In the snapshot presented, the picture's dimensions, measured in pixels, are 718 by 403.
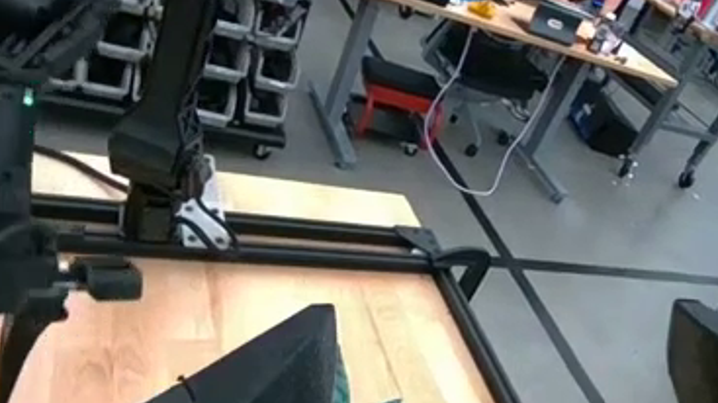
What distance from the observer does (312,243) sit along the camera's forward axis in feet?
2.73

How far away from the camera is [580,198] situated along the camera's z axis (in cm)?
337.1

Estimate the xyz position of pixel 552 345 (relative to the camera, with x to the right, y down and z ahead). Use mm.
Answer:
(719, 534, 2272)

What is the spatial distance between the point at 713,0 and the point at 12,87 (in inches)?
147.59

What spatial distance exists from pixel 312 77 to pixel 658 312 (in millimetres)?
2069

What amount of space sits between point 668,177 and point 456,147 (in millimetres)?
1736

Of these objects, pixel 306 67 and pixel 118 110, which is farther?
pixel 306 67

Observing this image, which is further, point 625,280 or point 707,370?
point 625,280

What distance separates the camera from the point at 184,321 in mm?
675

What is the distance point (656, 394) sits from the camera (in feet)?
7.25

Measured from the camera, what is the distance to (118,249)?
2.383 ft

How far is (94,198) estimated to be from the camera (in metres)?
0.76

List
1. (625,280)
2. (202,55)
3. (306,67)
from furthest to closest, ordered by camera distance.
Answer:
(306,67)
(625,280)
(202,55)

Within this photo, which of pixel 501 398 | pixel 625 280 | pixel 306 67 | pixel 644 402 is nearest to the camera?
pixel 501 398

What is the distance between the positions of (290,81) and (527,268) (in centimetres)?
125.3

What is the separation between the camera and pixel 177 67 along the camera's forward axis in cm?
62.7

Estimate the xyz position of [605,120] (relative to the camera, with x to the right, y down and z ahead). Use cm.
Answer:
(156.8, -51.6, 389.2)

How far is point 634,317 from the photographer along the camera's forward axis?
2.58m

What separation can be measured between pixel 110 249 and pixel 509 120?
3194 mm

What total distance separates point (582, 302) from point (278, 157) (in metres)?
1.42

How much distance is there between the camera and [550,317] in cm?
240.3

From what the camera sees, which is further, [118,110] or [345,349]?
[118,110]

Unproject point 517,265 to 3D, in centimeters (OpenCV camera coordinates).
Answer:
(67.7, 27.2, 264.0)
